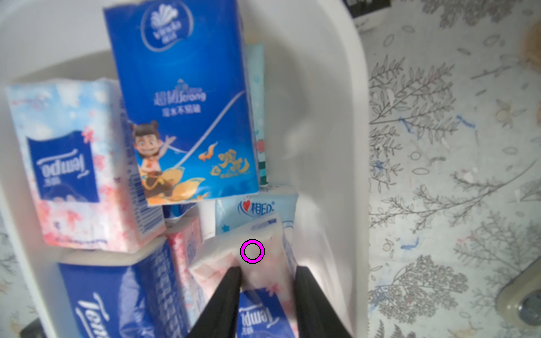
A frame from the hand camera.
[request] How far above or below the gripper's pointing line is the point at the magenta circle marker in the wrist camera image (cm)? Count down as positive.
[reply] -1.9
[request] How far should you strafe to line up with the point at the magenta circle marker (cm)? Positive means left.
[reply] 0.8
